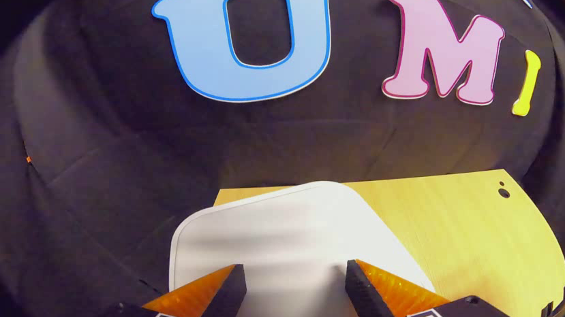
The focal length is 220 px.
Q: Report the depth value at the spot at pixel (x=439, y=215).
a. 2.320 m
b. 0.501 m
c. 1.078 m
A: b
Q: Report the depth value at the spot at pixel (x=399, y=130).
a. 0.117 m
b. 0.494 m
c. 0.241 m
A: b
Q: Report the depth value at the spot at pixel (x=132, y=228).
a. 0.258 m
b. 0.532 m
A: b
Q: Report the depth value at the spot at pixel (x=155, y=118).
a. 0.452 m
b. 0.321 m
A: a
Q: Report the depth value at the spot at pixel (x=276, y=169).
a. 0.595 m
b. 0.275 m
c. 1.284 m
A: a
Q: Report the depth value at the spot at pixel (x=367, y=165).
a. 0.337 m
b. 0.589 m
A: b
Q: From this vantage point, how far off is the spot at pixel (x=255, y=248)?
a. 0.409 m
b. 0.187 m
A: b
